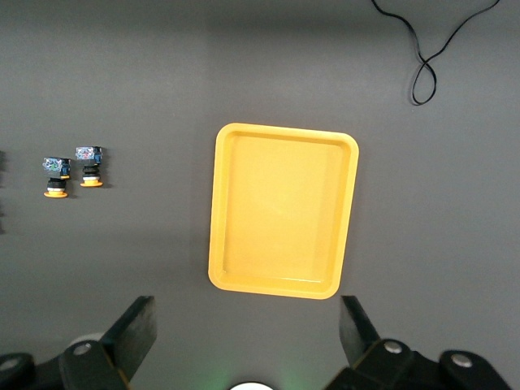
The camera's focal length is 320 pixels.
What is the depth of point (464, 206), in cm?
61.7
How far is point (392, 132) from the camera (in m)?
0.59
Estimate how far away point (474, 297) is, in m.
0.65
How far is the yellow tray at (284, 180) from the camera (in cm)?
63.8
